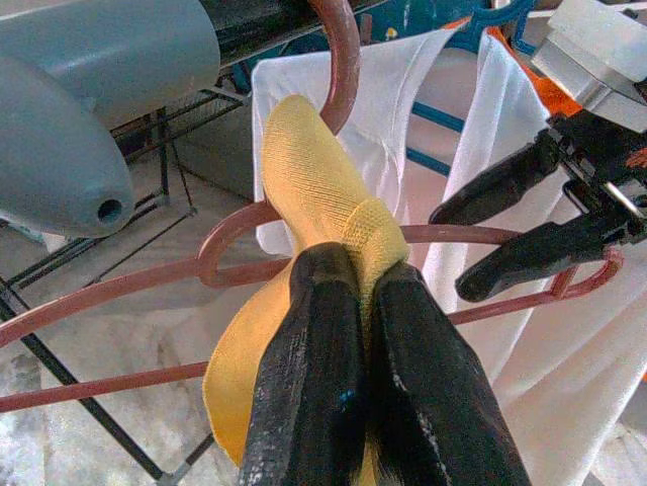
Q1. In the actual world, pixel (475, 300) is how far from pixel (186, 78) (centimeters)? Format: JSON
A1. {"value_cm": 15.0}

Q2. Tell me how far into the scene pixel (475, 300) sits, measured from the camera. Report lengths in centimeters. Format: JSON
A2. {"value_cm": 18.5}

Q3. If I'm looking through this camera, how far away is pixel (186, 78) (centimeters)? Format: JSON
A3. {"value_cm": 8.9}

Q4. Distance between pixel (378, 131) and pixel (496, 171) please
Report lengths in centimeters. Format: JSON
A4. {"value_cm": 10.7}

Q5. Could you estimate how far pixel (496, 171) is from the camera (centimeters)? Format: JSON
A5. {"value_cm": 22.9}

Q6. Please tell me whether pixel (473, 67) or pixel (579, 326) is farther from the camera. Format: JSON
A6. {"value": "pixel (579, 326)"}

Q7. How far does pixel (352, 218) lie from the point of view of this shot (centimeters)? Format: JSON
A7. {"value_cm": 9.2}

